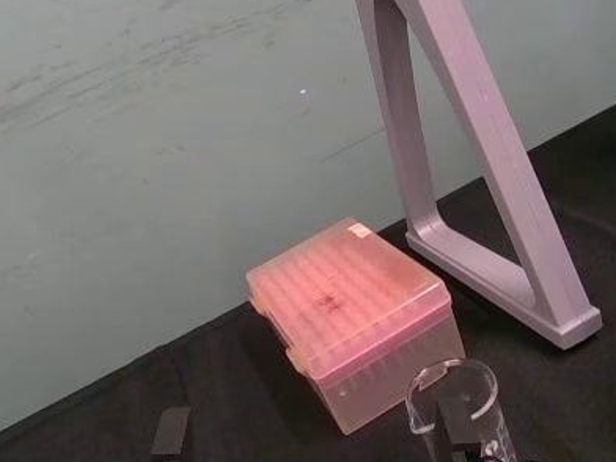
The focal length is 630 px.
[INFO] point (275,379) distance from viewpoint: 366 mm
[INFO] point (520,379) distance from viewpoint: 297 mm
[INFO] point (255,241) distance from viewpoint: 750 mm
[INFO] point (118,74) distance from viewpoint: 632 mm
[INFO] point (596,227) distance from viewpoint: 360 mm
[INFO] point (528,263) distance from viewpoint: 289 mm
